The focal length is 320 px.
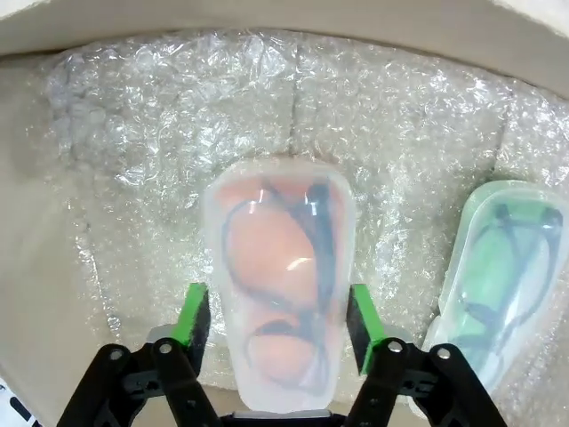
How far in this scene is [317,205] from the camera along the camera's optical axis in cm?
12.5

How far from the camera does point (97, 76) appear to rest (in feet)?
0.390

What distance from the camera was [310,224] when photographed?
0.415ft

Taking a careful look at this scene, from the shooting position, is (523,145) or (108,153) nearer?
(523,145)

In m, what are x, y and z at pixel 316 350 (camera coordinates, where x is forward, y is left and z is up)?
(0.149, -0.016, -0.065)

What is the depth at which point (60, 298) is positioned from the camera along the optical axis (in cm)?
15.3

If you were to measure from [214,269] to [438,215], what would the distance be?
0.108m

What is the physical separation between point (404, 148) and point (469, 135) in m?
0.032

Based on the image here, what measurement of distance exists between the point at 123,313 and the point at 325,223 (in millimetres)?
162

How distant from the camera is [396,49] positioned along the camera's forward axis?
108mm

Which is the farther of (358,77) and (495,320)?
(495,320)

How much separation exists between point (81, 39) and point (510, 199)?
198 millimetres

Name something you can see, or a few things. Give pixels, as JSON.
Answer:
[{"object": "similar clear wrapping", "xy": [503, 276]}]

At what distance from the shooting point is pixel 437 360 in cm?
8.8

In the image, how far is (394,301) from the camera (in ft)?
0.547

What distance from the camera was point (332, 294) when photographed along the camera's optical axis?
137 mm

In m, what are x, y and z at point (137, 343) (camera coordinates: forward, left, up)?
(0.212, 0.112, -0.094)

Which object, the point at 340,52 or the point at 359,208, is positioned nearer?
the point at 340,52
